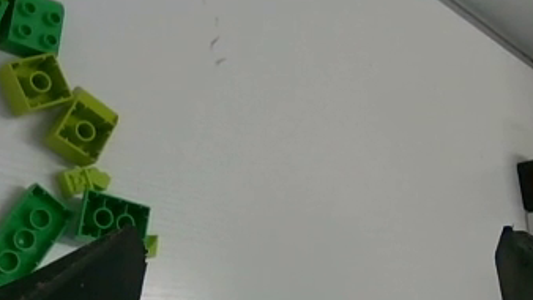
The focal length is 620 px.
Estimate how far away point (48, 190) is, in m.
0.393
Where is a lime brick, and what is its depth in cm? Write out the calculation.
Location: (32, 82)
Edge pixels: (5, 93), (62, 74)
Apparent span = √((62 - 5)² + (93 - 74)²) = 60 px
Actual span ≈ 3.6 cm
Depth = focal length × actual span / apparent span = 620 × 3.6 / 60 = 37.2 cm
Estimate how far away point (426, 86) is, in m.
0.803
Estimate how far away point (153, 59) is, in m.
0.479
